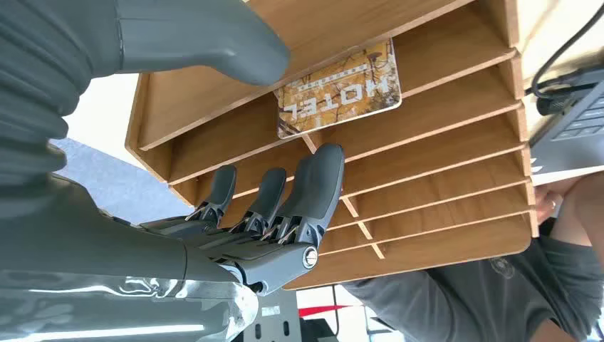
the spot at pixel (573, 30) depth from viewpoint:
0.23 m.
